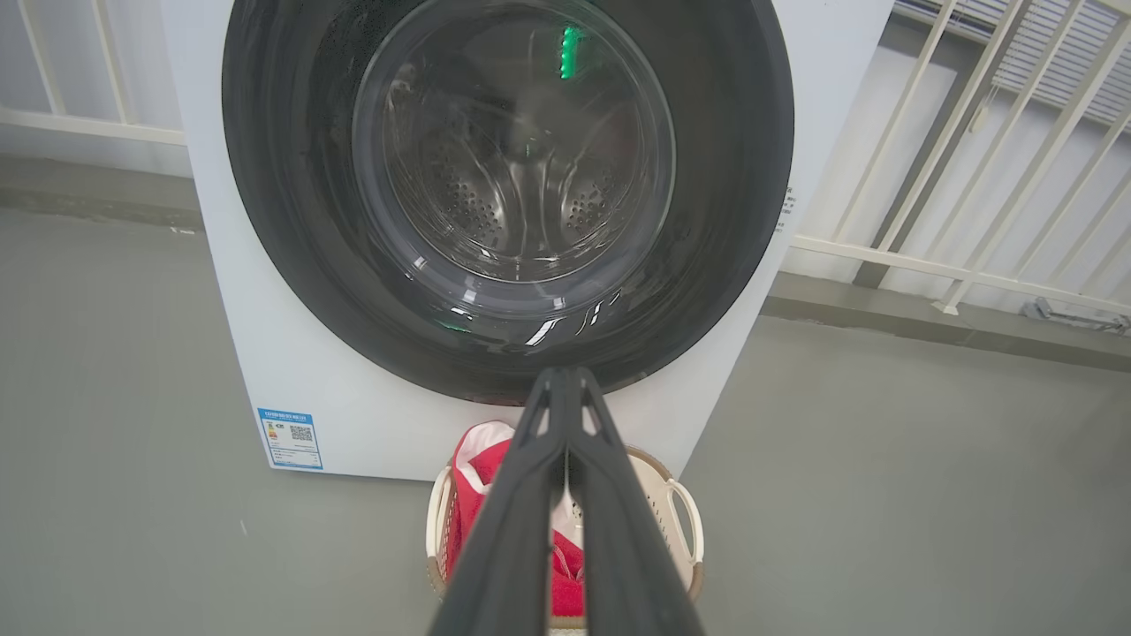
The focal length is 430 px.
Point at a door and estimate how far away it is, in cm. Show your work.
Position in the image: (733, 176)
Edges: (243, 202), (781, 202)
Span in the image = 781 - 243 = 538 px
Actual span ≈ 46.8 cm
Depth = focal length · actual span / span in the image = 430 · 46.8 / 538 = 37.4 cm
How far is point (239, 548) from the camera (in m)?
0.50
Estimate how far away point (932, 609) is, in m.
0.56
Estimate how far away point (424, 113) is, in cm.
40.4
